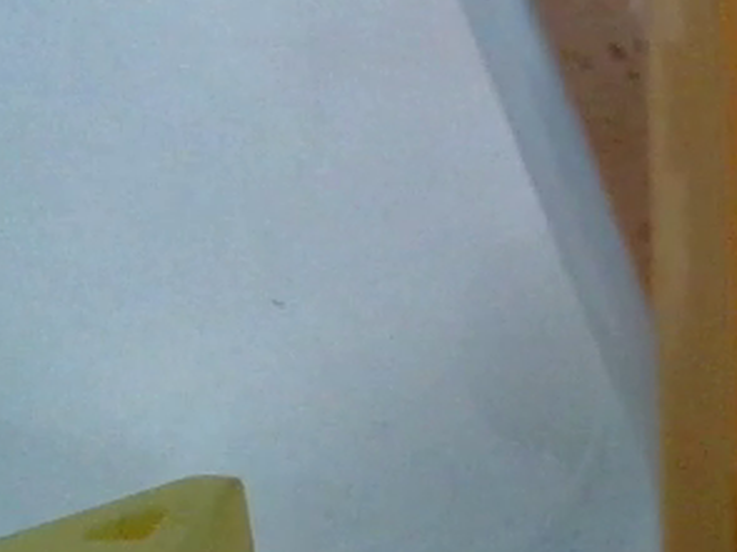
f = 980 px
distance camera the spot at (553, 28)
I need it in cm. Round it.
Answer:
Approx. 14 cm.
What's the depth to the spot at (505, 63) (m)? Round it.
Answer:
Approx. 0.15 m.
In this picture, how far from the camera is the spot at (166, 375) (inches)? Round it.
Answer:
Approx. 7 in.
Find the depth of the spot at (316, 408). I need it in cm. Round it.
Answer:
Approx. 17 cm.
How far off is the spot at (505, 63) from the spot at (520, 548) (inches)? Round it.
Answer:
Approx. 3 in.
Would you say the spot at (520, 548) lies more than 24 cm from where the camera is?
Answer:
Nope.
